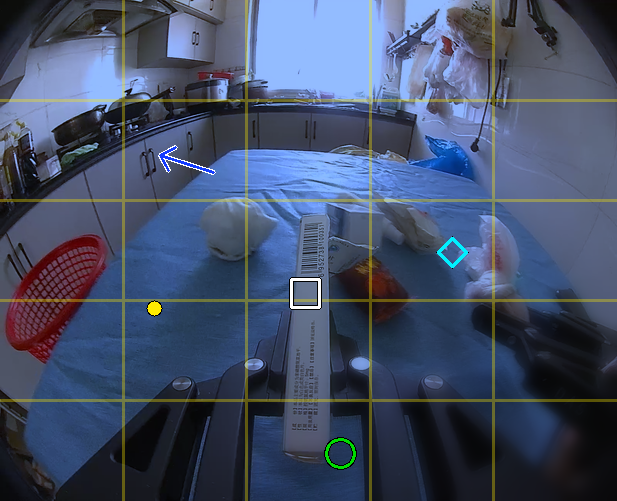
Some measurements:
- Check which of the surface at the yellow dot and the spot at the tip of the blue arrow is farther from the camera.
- The spot at the tip of the blue arrow
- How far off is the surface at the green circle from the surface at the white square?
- 9.8 cm
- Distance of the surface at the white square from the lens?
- 9.2 cm
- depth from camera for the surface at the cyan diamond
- 25.8 cm
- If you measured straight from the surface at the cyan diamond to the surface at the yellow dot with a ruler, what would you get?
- 32.9 cm
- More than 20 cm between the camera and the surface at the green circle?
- No
